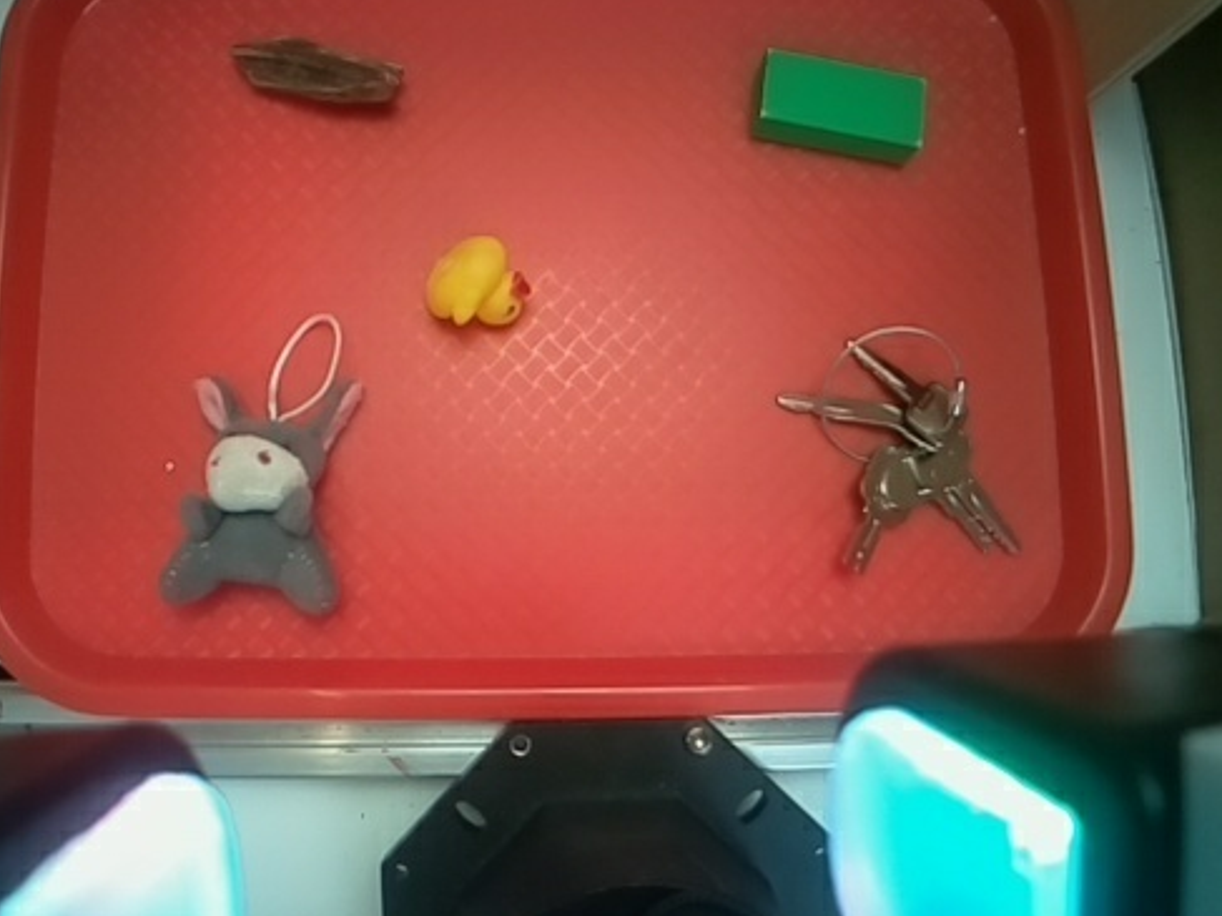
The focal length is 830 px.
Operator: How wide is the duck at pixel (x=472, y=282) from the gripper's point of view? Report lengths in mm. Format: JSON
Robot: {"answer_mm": 33}
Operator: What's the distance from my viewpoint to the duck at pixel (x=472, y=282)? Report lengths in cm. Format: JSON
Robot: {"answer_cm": 27.7}
